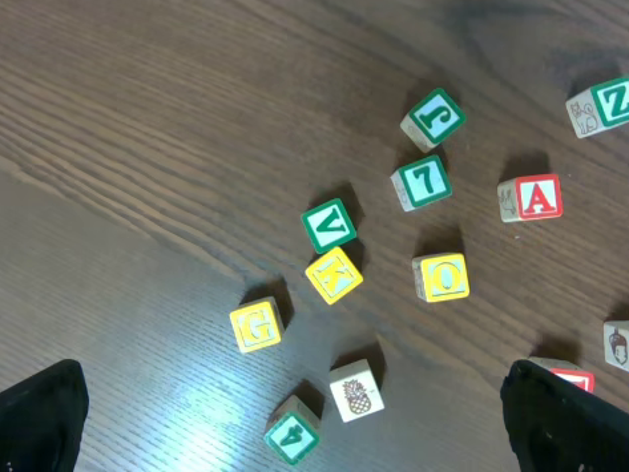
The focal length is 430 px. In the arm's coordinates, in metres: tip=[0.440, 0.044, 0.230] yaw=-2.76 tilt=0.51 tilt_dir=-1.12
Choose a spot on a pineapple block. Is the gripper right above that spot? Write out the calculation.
Pineapple block: pixel (354, 386)
Spot straight below the gripper: (301, 293)
Gap right in the image ≈ 0.038 m
Gap up in the image ≈ -0.062 m
Image right, in the arm's axes = (cos(yaw), sin(yaw)) = (cos(-2.76), sin(-2.76)) = (-0.928, -0.372)
Image up, in the arm's axes = (-sin(yaw), cos(yaw)) = (0.372, -0.928)
Move = gap right × image right + gap up × image up = 0.038 × (-0.928, -0.372) + (-0.062) × (0.372, -0.928) = (-0.058, 0.043) m
New position = tip + move = (0.440, 0.044) + (-0.058, 0.043) = (0.382, 0.087) m
Length of the move = √((-0.058)² + 0.043²) = 0.072 m
Lined up (within 0.02 m)? 0.072 ≥ 0.02, so no
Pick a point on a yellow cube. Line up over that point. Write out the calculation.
Yellow cube: pixel (335, 278)
Spot straight below the gripper: (301, 293)
Gap right in the image ≈ 0.025 m
Gap up in the image ≈ 0.013 m
Image right, in the arm's axes = (cos(yaw), sin(yaw)) = (cos(-2.76), sin(-2.76)) = (-0.928, -0.372)
Image up, in the arm's axes = (-sin(yaw), cos(yaw)) = (0.372, -0.928)
Move = gap right × image right + gap up × image up = 0.025 × (-0.928, -0.372) + 0.013 × (0.372, -0.928) = (-0.018, -0.021) m
New position = tip + move = (0.440, 0.044) + (-0.018, -0.021) = (0.422, 0.023) m
Length of the move = √((-0.018)² + (-0.021)²) = 0.028 m
Lined up before the move (within 0.02 m)? 0.028 ≥ 0.02, so no
